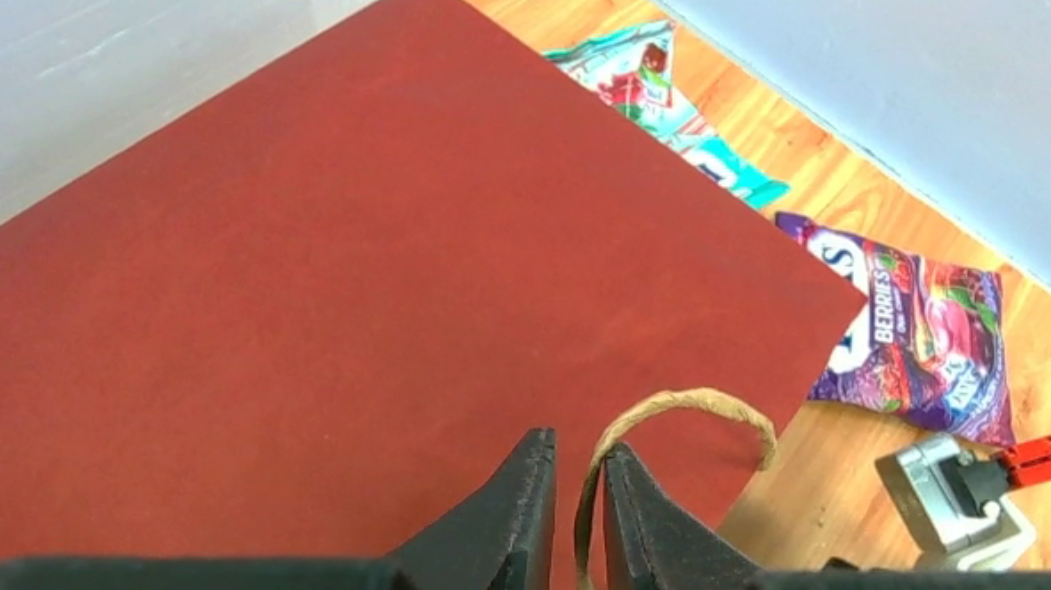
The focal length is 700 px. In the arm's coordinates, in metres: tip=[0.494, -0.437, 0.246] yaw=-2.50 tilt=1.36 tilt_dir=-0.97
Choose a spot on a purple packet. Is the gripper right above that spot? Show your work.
Purple packet: pixel (918, 358)
Where the gripper would land: (533, 537)
Gap right in the image ≈ 0.237 m
Gap up in the image ≈ 0.149 m
Image right, in the arm's axes = (cos(yaw), sin(yaw)) = (cos(-2.50), sin(-2.50)) = (-0.801, -0.598)
Image up, in the arm's axes = (-sin(yaw), cos(yaw)) = (0.598, -0.801)
Move = gap right × image right + gap up × image up = 0.237 × (-0.801, -0.598) + 0.149 × (0.598, -0.801) = (-0.101, -0.261) m
Target = tip + move = (0.494, -0.437) + (-0.101, -0.261) = (0.393, -0.698) m
Length of the move = √((-0.101)² + (-0.261)²) = 0.280 m
Lined up (within 0.02 m)? 0.280 ≥ 0.02, so no
